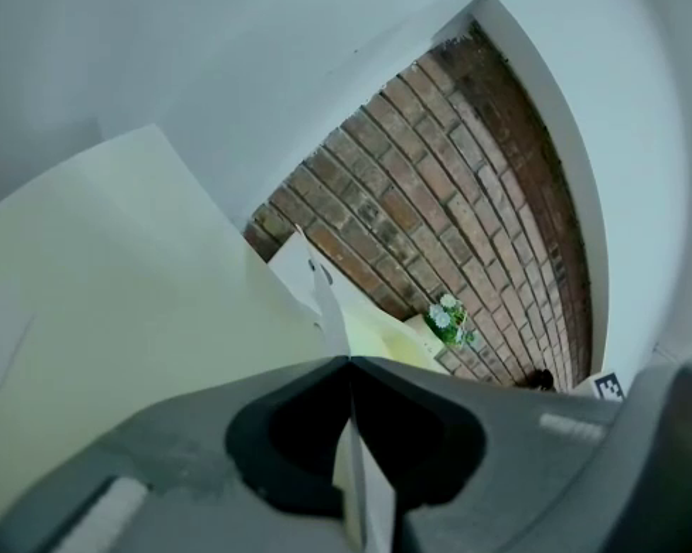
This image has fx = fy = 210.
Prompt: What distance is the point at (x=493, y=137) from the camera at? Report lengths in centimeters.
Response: Roughly 40.1 centimeters.

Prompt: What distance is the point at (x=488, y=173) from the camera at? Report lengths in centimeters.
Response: Roughly 44.0 centimeters.

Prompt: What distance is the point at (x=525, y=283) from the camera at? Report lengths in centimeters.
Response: Roughly 59.4 centimeters.

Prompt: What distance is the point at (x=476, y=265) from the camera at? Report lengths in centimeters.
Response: Roughly 54.6 centimeters.

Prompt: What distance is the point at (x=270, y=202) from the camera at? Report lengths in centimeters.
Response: Roughly 43.8 centimeters.

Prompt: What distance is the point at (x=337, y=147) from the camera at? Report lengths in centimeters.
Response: Roughly 39.9 centimeters.

